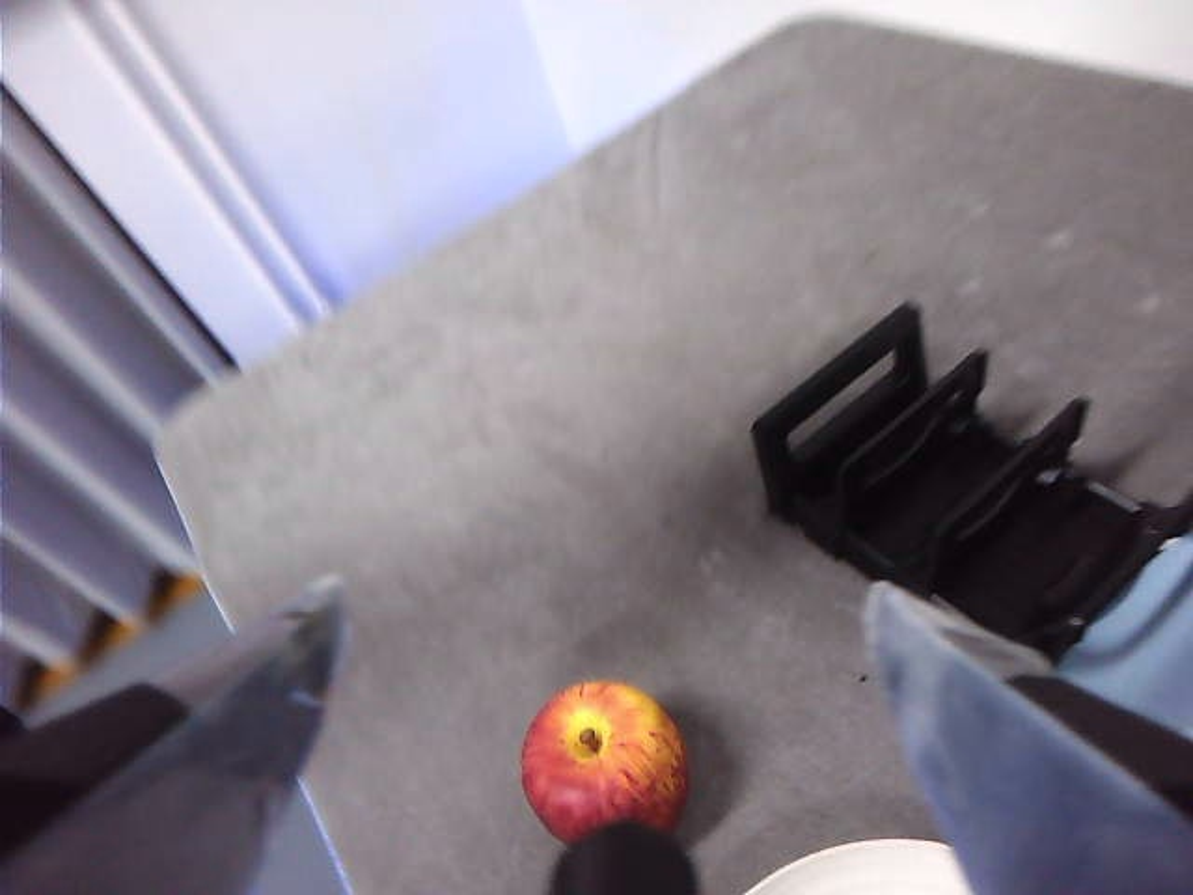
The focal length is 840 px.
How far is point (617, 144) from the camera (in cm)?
81.2
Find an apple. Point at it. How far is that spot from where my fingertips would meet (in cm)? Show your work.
Where the fingertips would meet: pixel (610, 607), depth ~ 13.4 cm
Apple: pixel (603, 757), depth ~ 35.4 cm
Ahead = object depth - fingertip depth = 35.4 - 13.4 = 22.0 cm
Right of the fingertips ~ -0.3 cm
Down from the fingertips ~ 10.6 cm
Straight-line distance = sqrt(ahead**2 + right**2 + down**2) = sqrt(22.0**2 + (-0.3)**2 + 10.6**2) = 24.4 cm
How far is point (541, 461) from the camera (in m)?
0.565
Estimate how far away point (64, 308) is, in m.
1.150
